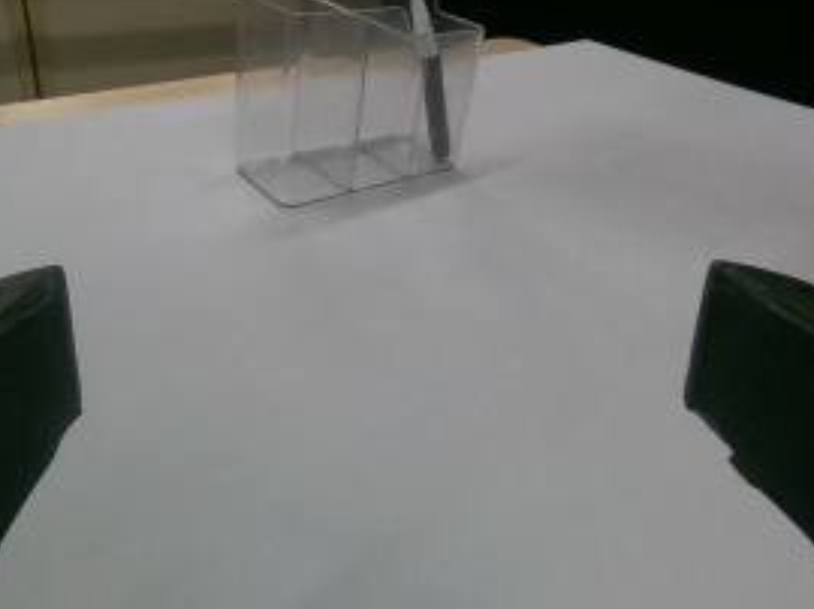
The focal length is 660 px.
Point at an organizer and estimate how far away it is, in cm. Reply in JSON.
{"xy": [354, 79], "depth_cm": 32.4}
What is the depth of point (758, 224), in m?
0.371
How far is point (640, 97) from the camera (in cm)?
55.0
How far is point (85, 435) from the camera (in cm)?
20.9
